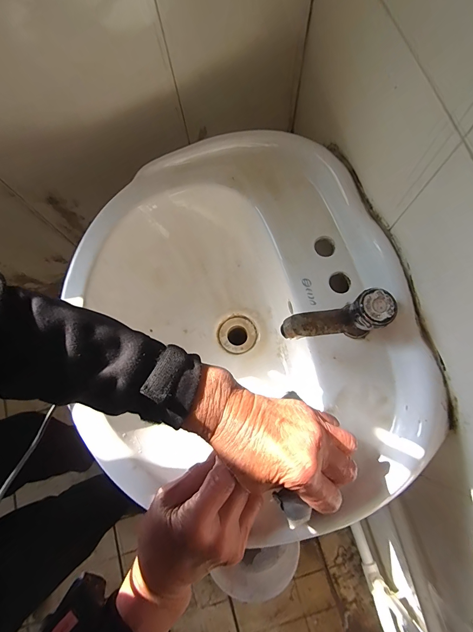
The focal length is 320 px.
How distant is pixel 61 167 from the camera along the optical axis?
0.520 metres

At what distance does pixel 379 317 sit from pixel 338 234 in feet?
0.438

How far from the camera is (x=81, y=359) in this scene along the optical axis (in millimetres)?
249

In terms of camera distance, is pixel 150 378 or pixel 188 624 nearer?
pixel 150 378

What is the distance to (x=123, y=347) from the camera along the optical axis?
268mm

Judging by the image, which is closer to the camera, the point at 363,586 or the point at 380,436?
the point at 380,436

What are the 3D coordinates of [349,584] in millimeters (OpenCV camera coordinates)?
(341, 812, 959)

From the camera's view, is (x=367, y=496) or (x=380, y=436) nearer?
(x=367, y=496)

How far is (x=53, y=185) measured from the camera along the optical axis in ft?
1.794

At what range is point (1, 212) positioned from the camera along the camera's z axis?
22.12 inches

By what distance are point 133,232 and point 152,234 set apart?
0.030 meters

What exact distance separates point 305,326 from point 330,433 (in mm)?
104

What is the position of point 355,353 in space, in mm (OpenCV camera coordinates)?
(141, 45, 375)

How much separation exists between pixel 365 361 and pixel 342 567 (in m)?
0.949

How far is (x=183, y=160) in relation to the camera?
0.446 meters

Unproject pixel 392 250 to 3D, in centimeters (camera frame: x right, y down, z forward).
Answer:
(17.6, -7.4, 35.8)

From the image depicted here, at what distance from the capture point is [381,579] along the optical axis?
2.393ft

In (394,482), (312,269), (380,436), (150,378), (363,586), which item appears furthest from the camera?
(363,586)

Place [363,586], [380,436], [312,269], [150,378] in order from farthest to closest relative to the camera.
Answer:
[363,586], [312,269], [380,436], [150,378]

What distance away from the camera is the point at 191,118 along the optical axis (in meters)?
0.510

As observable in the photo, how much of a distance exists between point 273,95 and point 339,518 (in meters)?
0.591

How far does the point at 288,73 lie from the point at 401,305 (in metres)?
0.395

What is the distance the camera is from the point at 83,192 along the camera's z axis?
0.582 metres
